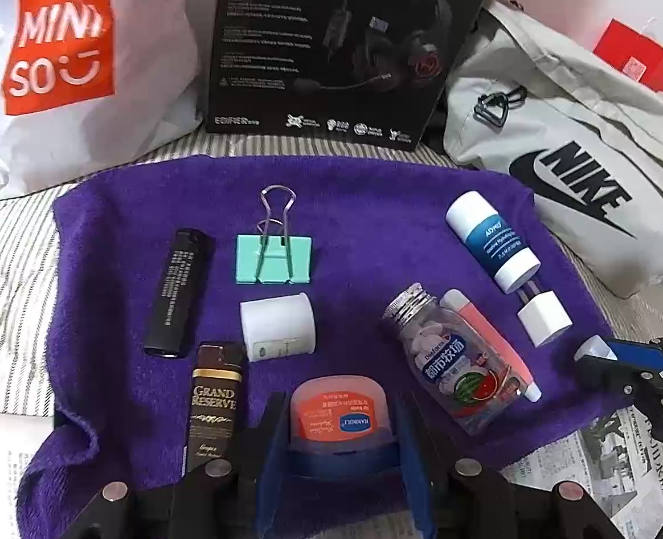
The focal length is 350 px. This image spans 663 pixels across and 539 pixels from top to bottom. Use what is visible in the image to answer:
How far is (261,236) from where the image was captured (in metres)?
0.189

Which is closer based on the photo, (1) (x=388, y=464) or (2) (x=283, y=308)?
(1) (x=388, y=464)

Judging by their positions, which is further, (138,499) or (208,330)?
(208,330)

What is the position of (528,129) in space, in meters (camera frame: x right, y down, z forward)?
(0.184, -0.140, 0.277)

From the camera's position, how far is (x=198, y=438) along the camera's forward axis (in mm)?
126

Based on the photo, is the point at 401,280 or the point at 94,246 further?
the point at 401,280

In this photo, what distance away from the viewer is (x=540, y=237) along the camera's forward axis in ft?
0.828

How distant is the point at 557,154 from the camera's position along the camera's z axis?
0.266 m

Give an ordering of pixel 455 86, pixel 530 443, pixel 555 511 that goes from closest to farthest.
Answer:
pixel 555 511, pixel 530 443, pixel 455 86

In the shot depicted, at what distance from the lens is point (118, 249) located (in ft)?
0.580

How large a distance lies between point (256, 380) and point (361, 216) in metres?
0.140

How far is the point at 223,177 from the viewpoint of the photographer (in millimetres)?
209

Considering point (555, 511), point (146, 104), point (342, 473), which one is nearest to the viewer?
point (555, 511)

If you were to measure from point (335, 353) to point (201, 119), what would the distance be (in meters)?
0.243

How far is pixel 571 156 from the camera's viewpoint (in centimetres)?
26.0

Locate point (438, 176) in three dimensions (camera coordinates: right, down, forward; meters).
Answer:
(0.082, -0.074, 0.258)

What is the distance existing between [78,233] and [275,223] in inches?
4.91

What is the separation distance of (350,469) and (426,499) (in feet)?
0.112

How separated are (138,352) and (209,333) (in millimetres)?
40

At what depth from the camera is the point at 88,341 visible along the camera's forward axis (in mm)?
132

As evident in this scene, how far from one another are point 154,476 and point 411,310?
0.477ft

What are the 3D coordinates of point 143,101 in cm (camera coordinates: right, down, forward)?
(-13.7, -12.8, 21.0)

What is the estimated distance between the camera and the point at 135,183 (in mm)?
190
